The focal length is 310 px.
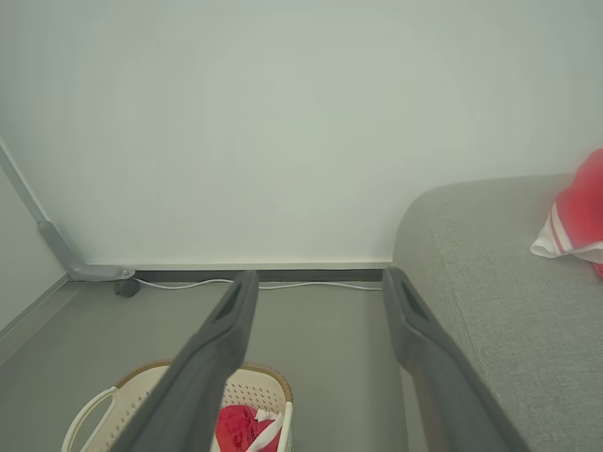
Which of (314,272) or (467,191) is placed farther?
(314,272)

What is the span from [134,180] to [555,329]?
0.878 m

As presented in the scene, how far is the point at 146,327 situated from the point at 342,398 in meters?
0.551

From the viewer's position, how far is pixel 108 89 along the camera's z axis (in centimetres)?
69.9

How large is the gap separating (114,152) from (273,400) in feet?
2.234

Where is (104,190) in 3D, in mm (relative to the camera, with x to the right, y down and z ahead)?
(-521, -93, 841)

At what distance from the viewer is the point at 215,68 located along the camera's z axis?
643 millimetres

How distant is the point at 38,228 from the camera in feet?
2.881

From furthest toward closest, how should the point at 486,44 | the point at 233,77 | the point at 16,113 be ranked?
the point at 16,113, the point at 233,77, the point at 486,44

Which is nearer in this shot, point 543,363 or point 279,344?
point 543,363

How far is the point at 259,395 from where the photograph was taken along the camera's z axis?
0.504 metres

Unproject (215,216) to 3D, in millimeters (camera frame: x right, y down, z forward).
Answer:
(-228, -24, 834)

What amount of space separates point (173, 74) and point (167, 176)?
0.786 feet

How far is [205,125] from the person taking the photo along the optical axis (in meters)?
0.709

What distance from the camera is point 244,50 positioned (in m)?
0.618

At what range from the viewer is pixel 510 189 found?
45.0cm

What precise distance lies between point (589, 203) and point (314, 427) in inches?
20.59

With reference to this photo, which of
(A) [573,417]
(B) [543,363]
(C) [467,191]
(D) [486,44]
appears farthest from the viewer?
(D) [486,44]

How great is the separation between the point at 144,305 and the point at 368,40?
2.834 feet

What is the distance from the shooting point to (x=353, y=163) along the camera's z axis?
2.301ft

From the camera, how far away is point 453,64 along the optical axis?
0.571 metres

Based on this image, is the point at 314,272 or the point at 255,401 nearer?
the point at 255,401

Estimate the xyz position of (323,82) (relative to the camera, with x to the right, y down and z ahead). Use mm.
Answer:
(41, -280, 625)
